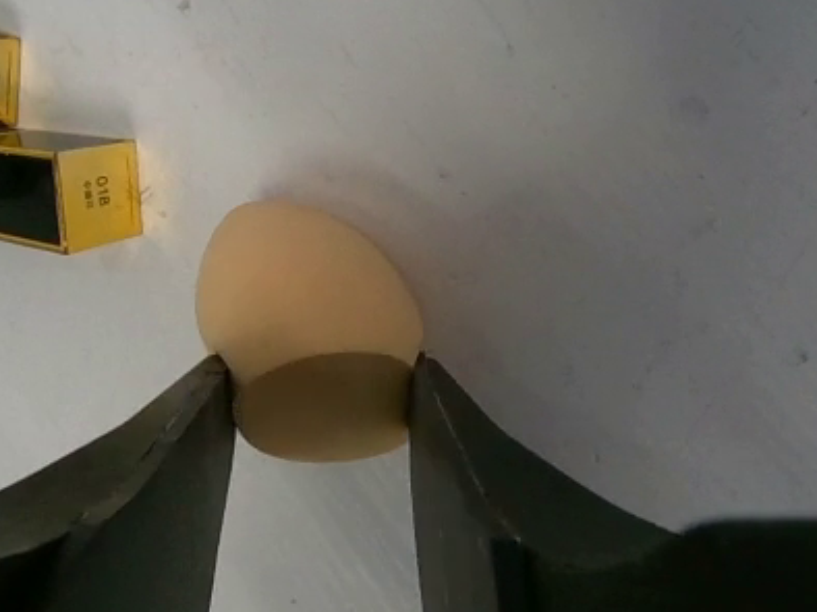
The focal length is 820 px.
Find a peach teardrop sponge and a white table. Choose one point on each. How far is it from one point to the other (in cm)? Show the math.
Peach teardrop sponge: at (310, 318), depth ≈ 13.5 cm
White table: at (730, 88), depth ≈ 11.8 cm
Offset across the image ≈ 7.1 cm
Depth offset = 13.5 − 11.8 = 1.7 cm
Distance = √(offset across the image² + depth offset²) = √(7.1² + 1.7²) = 7.3 cm
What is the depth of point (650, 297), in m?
0.13
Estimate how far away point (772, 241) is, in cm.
12.0
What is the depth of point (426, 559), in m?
0.12
